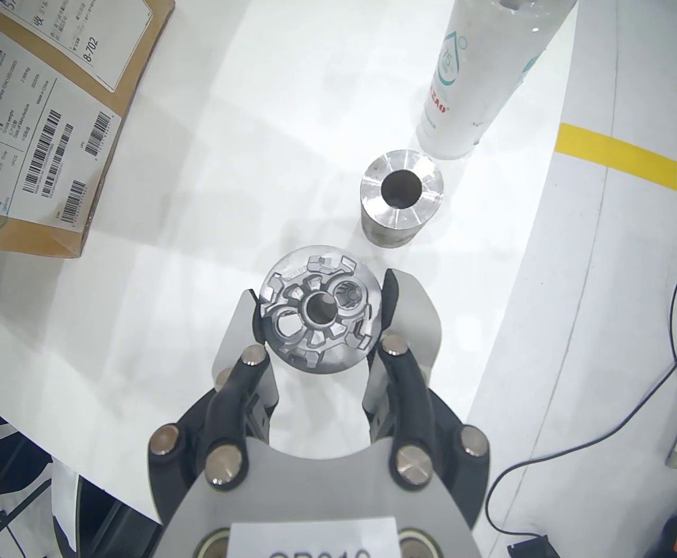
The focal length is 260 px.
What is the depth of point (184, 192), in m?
0.20
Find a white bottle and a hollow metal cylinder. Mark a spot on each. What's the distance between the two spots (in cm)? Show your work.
White bottle: pixel (476, 78), depth ≈ 9.5 cm
Hollow metal cylinder: pixel (401, 206), depth ≈ 11.9 cm
Difference in the image plane ≈ 5.3 cm
Depth difference = 11.9 - 9.5 = 2.4 cm
Straight-line distance = √(difference in the image plane² + depth difference²) = √(5.3² + 2.4²) = 5.8 cm
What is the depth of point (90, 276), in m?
0.21
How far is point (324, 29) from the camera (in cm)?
17.9
